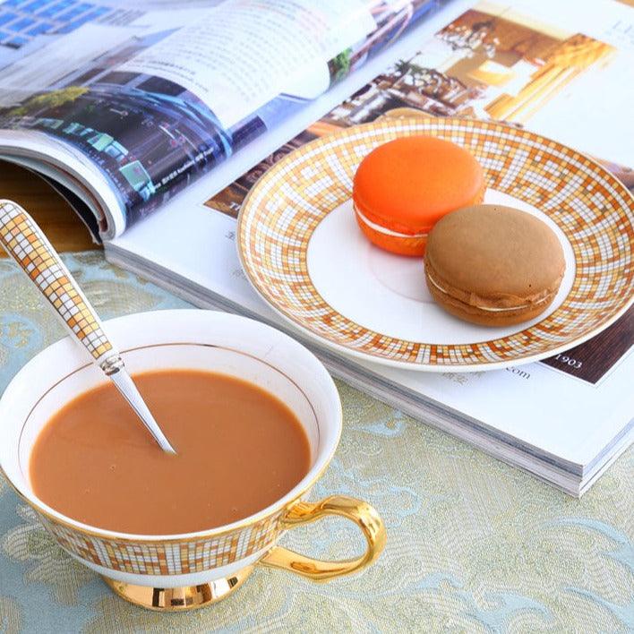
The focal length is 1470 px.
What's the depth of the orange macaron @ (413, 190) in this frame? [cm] 54.9 centimeters
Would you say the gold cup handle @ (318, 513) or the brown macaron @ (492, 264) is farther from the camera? the brown macaron
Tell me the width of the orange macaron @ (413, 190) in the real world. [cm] 4.9 centimeters
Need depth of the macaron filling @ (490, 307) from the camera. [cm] 51.4 centimeters
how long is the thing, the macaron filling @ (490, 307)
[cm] 4.3 centimeters
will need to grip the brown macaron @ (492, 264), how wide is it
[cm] 4.8 centimeters
